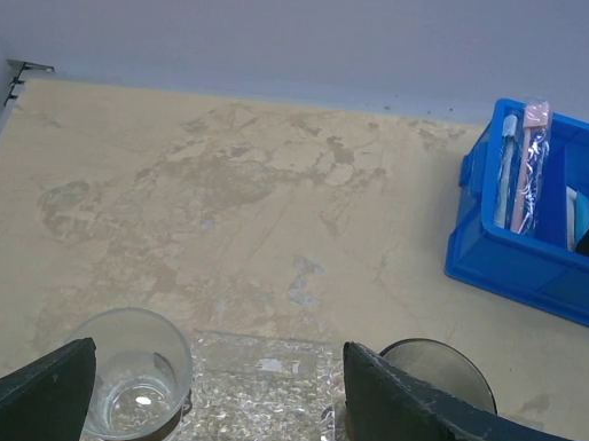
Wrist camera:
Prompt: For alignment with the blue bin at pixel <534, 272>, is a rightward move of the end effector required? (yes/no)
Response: Yes.

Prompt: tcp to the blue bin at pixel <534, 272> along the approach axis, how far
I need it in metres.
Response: 0.195m.

